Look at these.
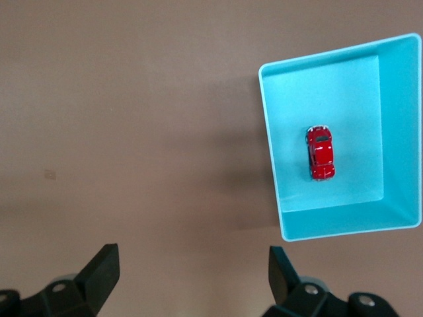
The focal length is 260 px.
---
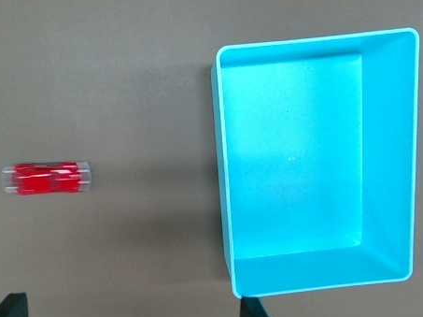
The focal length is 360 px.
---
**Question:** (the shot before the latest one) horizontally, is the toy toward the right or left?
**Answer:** Right.

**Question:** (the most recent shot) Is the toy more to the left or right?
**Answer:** Left.

